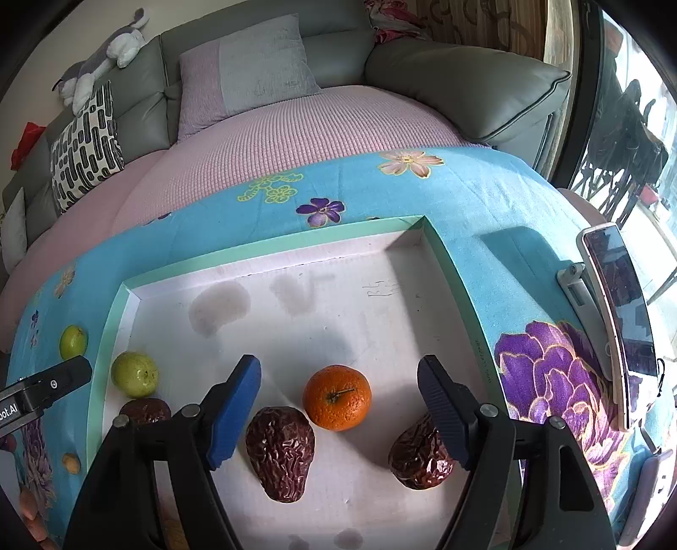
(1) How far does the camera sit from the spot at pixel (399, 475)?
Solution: About 10.1cm
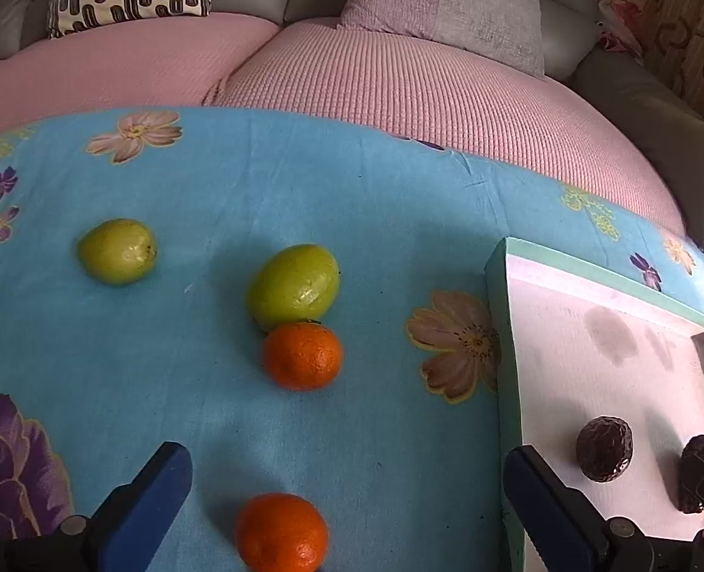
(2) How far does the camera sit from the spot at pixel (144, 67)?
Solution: About 38.4cm
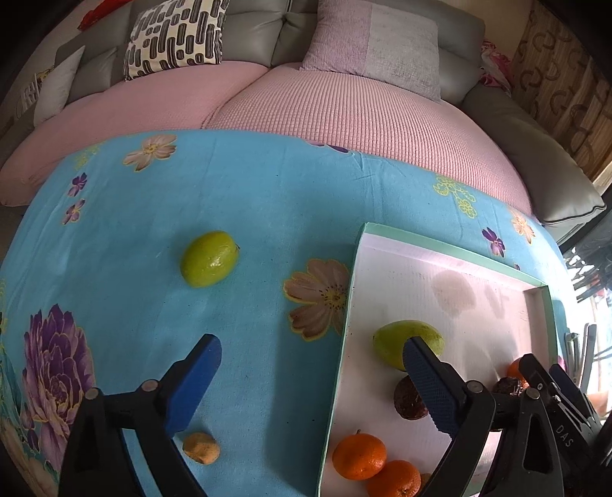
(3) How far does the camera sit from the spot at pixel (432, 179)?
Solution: About 28.7cm
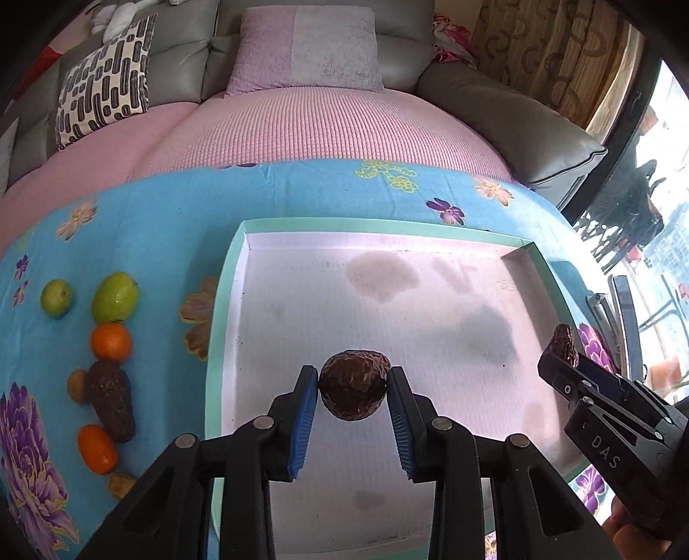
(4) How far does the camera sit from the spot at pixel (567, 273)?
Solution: About 26.1cm
